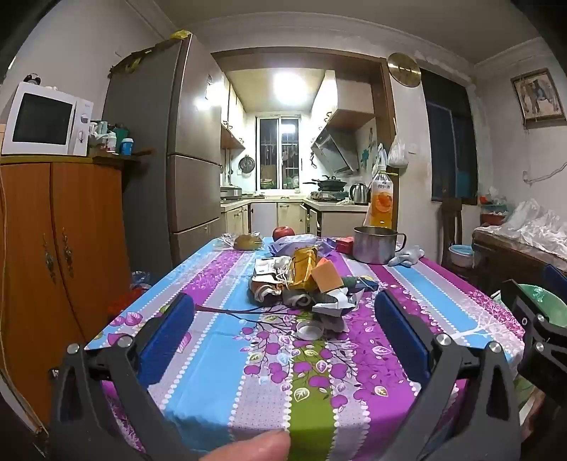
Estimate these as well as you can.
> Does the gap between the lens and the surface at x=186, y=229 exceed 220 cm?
No.
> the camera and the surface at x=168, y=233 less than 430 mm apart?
No.
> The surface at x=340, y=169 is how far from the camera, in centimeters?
It's 262.3 cm away.
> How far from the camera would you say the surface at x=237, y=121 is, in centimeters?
Close to 266.7 cm.
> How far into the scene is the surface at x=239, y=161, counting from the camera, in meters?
It's 3.415 m away.
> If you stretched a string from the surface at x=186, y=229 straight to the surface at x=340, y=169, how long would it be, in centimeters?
Looks like 219.7 cm.
